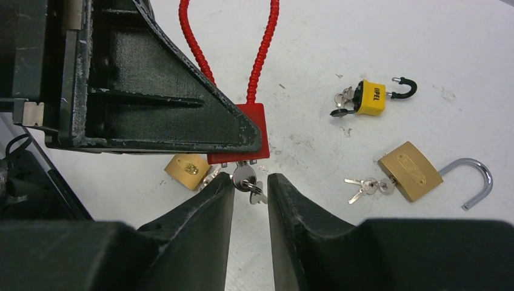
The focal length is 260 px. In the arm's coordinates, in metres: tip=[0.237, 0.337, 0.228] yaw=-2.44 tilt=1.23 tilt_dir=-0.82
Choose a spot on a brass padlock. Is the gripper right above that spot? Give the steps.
Brass padlock: at (411, 170)
Spot straight below the gripper: (272, 215)
Gap right in the picture ≈ 0.184 m
Gap up in the picture ≈ 0.052 m
Picture right, in the arm's axes = (cos(yaw), sin(yaw)) = (cos(-2.44), sin(-2.44)) = (-0.764, -0.645)
Picture up, in the arm's axes = (-sin(yaw), cos(yaw)) = (0.645, -0.764)
Move = gap right × picture right + gap up × picture up = 0.184 × (-0.764, -0.645) + 0.052 × (0.645, -0.764) = (-0.107, -0.158) m
Target = tip + move = (0.237, 0.337) + (-0.107, -0.158) = (0.130, 0.179) m
Distance to move = √((-0.107)² + (-0.158)²) = 0.191 m
Lined up (within 0.02 m)? 0.191 ≥ 0.02, so no
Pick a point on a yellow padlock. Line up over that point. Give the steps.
Yellow padlock: at (370, 97)
Spot straight below the gripper: (272, 215)
Gap right in the picture ≈ 0.143 m
Gap up in the picture ≈ 0.157 m
Picture right, in the arm's axes = (cos(yaw), sin(yaw)) = (cos(-2.44), sin(-2.44)) = (-0.764, -0.645)
Picture up, in the arm's axes = (-sin(yaw), cos(yaw)) = (0.645, -0.764)
Move = gap right × picture right + gap up × picture up = 0.143 × (-0.764, -0.645) + 0.157 × (0.645, -0.764) = (-0.008, -0.212) m
Target = tip + move = (0.237, 0.337) + (-0.008, -0.212) = (0.229, 0.125) m
Distance to move = √((-0.008)² + (-0.212)²) = 0.212 m
Lined up before the move (within 0.02 m)? 0.212 ≥ 0.02, so no
